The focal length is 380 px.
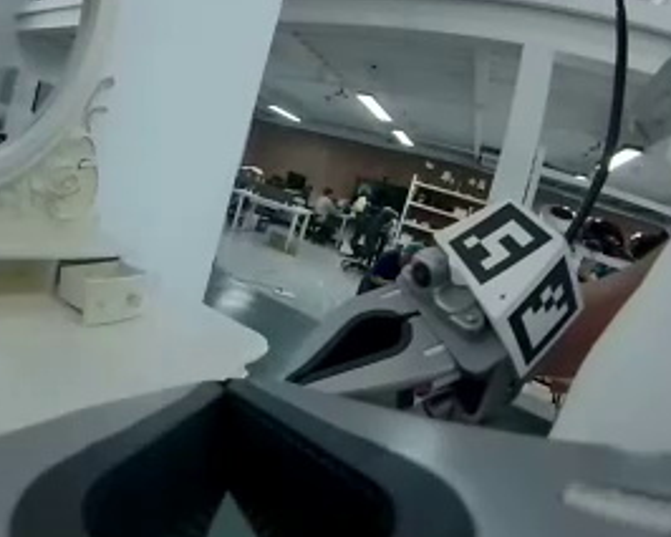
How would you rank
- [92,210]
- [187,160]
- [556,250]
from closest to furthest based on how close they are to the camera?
[556,250] → [92,210] → [187,160]

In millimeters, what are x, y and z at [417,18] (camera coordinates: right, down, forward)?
(776, -1961, 2791)

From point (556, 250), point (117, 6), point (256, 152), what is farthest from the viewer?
point (256, 152)

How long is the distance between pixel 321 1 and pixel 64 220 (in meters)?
3.430

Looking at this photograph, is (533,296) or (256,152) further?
(256,152)

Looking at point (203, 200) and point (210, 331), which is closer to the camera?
point (210, 331)

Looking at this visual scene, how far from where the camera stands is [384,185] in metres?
6.216

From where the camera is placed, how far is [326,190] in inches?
243.20

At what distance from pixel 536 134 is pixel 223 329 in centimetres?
278.7

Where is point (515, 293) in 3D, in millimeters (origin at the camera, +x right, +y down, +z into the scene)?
(101, 15, 221)

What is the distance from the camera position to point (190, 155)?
3.139ft

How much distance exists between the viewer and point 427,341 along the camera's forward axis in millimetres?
262

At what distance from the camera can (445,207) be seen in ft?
20.780

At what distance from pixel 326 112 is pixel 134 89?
16.958ft

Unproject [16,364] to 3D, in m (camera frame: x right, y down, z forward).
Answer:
(-0.383, 0.139, 0.365)

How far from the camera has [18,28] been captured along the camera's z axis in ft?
1.355

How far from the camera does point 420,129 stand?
5788mm

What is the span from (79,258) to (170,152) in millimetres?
425

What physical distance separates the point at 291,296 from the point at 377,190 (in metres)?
2.648

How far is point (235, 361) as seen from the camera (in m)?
0.630

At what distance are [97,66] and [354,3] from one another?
3.148 metres

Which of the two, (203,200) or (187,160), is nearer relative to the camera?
(187,160)

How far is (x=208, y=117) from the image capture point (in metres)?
0.973
